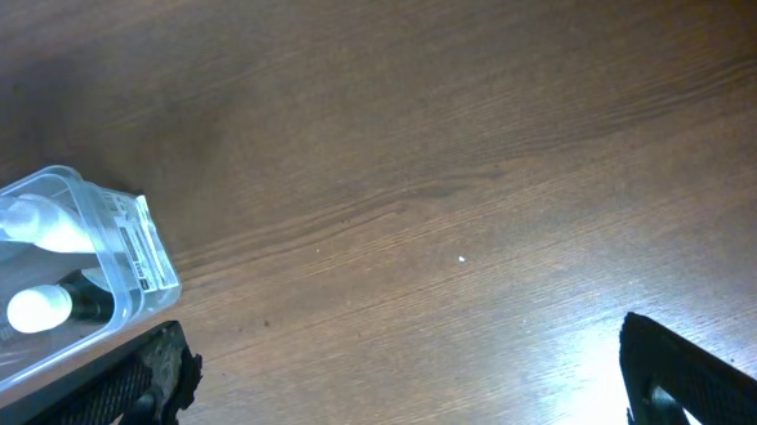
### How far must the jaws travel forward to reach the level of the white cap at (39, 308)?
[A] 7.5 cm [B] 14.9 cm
[B]

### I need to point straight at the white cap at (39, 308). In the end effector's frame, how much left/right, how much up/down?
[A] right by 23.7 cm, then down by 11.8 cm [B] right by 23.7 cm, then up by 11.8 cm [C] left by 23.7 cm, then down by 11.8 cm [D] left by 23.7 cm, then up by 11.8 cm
[C]

